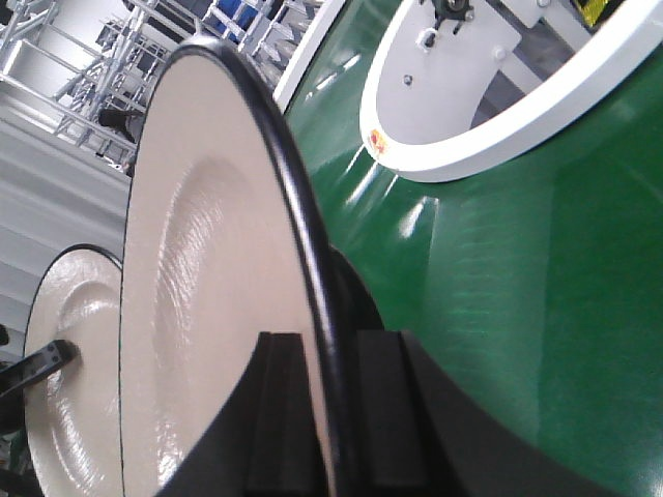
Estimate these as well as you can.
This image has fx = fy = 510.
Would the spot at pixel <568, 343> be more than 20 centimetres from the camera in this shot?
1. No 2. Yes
2
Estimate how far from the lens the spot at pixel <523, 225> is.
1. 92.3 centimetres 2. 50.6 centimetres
2
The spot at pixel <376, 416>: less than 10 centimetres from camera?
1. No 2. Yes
2
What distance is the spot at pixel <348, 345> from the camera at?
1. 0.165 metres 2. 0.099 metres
2
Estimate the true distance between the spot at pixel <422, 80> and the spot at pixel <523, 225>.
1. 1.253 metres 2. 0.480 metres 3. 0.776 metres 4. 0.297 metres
2
